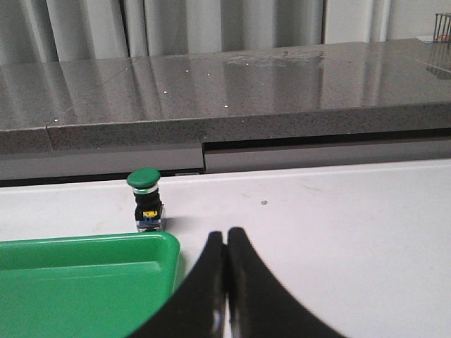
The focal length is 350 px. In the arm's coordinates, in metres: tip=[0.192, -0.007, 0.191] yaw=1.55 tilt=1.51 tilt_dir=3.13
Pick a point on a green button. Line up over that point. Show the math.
Green button: pixel (144, 177)
Where the gripper would land: below the picture
Error right in the picture ≈ -0.103 m
Error up in the picture ≈ 0.262 m
Picture right, in the arm's axes = (cos(yaw), sin(yaw)) = (cos(1.55), sin(1.55)) = (0.021, 1.000)
Picture up, in the arm's axes = (-sin(yaw), cos(yaw)) = (-1.000, 0.021)
Move = error right × picture right + error up × picture up = -0.103 × (0.021, 1.000) + 0.262 × (-1.000, 0.021) = (-0.264, -0.097) m
New position = tip + move = (0.192, -0.007) + (-0.264, -0.097) = (-0.072, -0.104) m
Distance to move = √((-0.264)² + (-0.097)²) = 0.281 m
Lined up before the move (within 0.02 m)? 0.281 ≥ 0.02, so no
